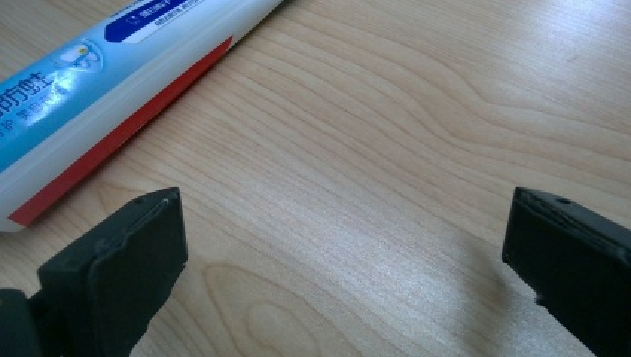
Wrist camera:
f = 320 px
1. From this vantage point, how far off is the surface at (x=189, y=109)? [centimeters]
14.2 cm
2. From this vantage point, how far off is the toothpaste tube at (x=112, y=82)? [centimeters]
11.4 cm
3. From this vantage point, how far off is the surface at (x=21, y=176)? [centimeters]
9.8 cm
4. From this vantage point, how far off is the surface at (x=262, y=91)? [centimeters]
14.5 cm
